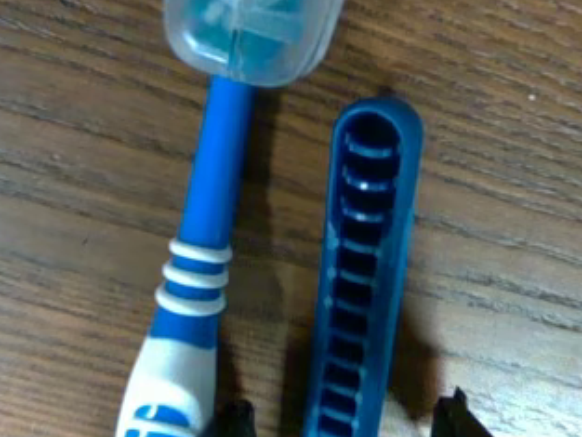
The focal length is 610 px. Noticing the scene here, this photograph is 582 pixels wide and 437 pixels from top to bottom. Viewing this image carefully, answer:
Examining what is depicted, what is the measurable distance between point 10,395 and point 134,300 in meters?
0.03

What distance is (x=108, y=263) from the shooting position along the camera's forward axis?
92mm

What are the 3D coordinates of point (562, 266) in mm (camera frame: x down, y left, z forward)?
(8, -43, 91)

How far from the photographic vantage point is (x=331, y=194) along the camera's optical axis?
0.08m

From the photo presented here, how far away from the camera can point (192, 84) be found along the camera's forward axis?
0.08 m

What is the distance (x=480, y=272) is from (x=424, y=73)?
0.03m

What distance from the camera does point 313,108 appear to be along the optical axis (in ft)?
0.28

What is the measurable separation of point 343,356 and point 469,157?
0.115 ft

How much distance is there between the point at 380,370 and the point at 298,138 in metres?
0.04

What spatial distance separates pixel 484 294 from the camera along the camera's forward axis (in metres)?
0.09

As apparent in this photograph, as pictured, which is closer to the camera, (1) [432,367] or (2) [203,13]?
(2) [203,13]

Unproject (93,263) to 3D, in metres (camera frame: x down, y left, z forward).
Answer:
(0.007, 0.029, 0.092)

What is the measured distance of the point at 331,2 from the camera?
7.3 centimetres

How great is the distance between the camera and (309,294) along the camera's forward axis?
0.09 meters

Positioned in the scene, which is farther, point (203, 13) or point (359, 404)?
point (359, 404)

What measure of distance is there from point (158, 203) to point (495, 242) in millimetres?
50

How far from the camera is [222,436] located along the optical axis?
3.19 inches

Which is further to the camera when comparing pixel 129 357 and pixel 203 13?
pixel 129 357

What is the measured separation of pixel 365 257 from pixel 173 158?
3.0 centimetres

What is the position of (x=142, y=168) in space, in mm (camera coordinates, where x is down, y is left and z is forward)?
(-7, 21, 87)

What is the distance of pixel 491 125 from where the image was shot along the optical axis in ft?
0.28
